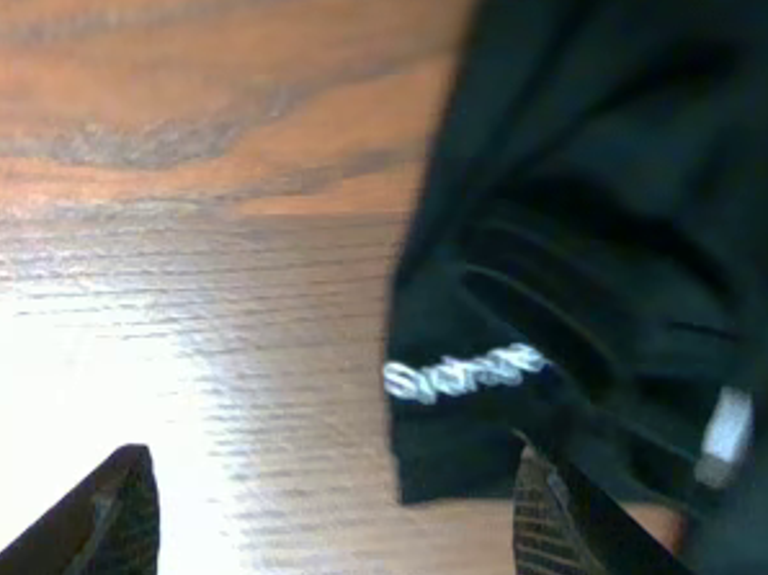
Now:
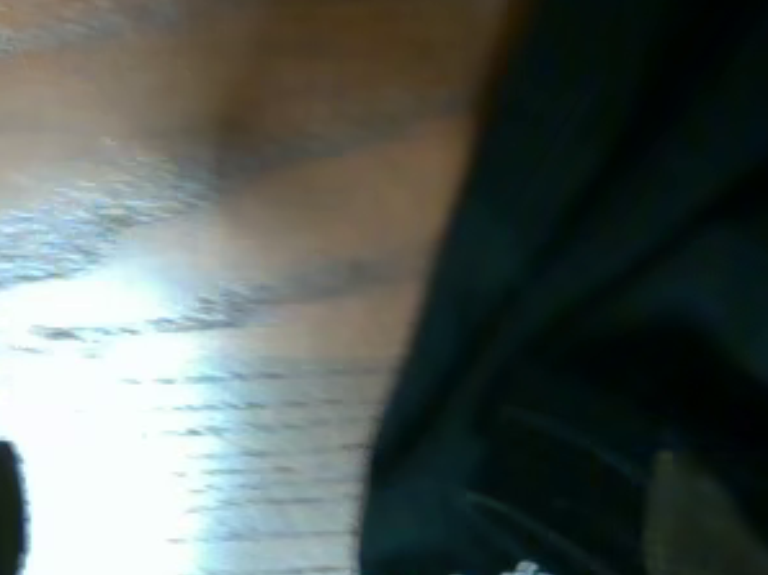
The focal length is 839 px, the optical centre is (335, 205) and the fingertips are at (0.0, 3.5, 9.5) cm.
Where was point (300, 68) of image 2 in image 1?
[346, 27]
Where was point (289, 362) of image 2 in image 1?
[337, 217]
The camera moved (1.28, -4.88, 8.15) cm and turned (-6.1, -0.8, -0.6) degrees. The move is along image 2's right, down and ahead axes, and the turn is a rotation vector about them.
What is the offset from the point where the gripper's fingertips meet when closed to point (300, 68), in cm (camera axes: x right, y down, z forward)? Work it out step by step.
Match in image 1: (346, 27)
Lens distortion: small
Without the rotation = (346, 27) rotated by (6.1, 0.8, 0.6) degrees = (361, -69)
Disparity in y = -69 - 68 = -137 px
Pixels from centre = -69 - 205 = -274 px
Depth = (focal length · move down - pixels from centre · move ahead) / disparity = (839 · (-4.88) - (-274) · 8.15) / (-137) = (-4094.32 - (-2233.1)) / (-137) = -1861.22 / (-137) = 13.6 cm
Right of the camera = (x - centre x) · depth / focal length = (300 - 335) · 13.6 / 839 = -0.6 cm
Down from the camera = (y - centre y) · depth / focal length = (68 - 205) · 13.6 / 839 = -2.2 cm
Offset = (right, down, depth) - fingertips = (-0.6, -2.2, 13.6) - (0.0, 3.5, 9.5) = (-0.6, -5.7, 4.1) cm
Between the fingers? no
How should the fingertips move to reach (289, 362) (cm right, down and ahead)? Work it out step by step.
Match in image 1: (337, 217)
Lens distortion: small
Without the rotation = (337, 217) rotated by (6.1, 0.8, 0.6) degrees = (349, 128)
Disparity in y = 128 - 362 = -234 px
Pixels from centre = 128 - 205 = -77 px
Depth = (focal length · move down - pixels from centre · move ahead) / disparity = (839 · (-4.88) - (-77) · 8.15) / (-234) = (-4094.32 - (-627.55)) / (-234) = -3466.77 / (-234) = 14.8 cm
Right of the camera = (x - centre x) · depth / focal length = (289 - 335) · 14.8 / 839 = -0.8 cm
Down from the camera = (y - centre y) · depth / focal length = (362 - 205) · 14.8 / 839 = 2.8 cm
Offset = (right, down, depth) - fingertips = (-0.8, 2.8, 14.8) - (0.0, 3.5, 9.5) = (-0.8, -0.7, 5.3) cm
Between the fingers? no
